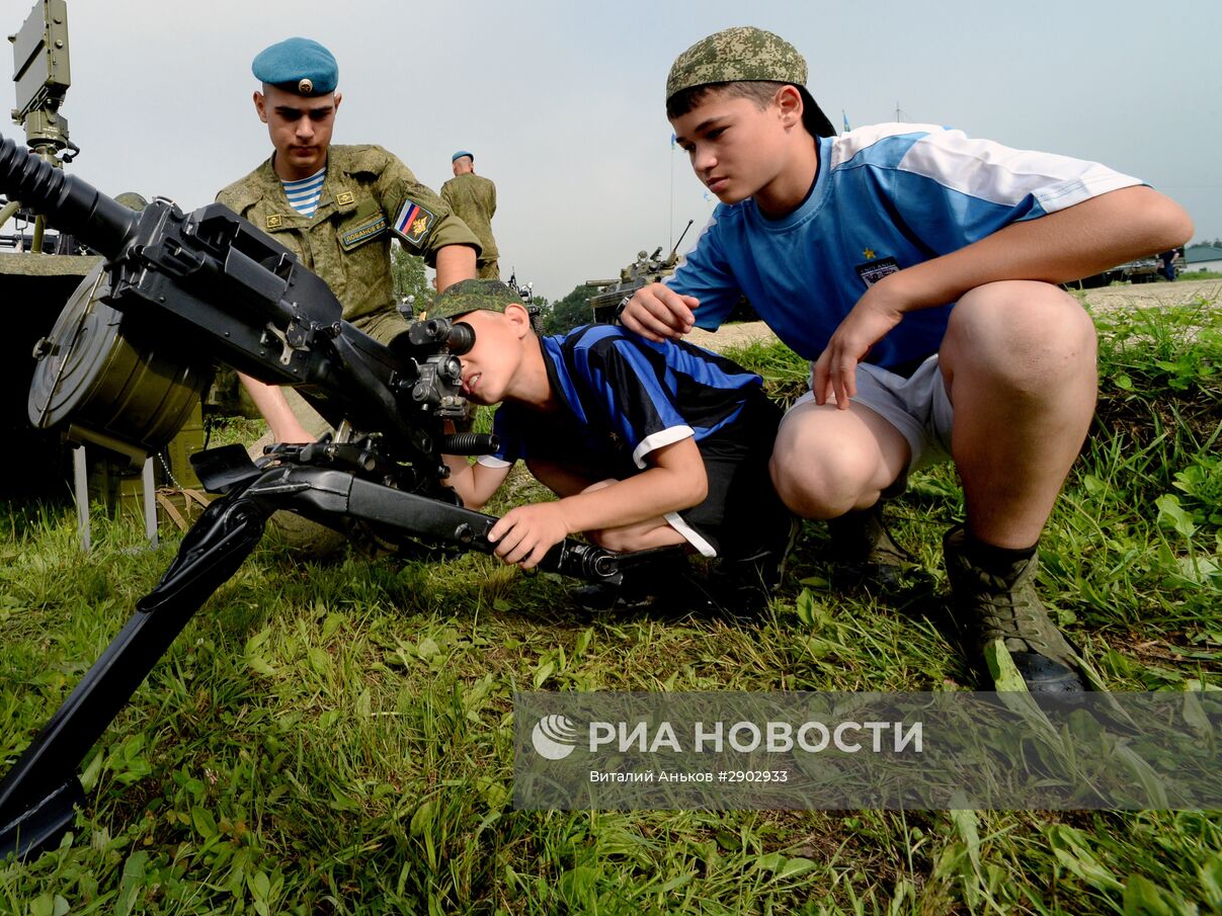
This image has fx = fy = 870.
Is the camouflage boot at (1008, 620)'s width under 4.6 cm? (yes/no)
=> no
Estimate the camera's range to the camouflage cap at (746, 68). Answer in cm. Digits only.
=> 110.3
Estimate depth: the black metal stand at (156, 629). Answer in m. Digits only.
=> 0.898
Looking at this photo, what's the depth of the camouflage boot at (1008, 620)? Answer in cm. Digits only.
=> 103.4
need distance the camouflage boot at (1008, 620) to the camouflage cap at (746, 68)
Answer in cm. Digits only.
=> 74.9
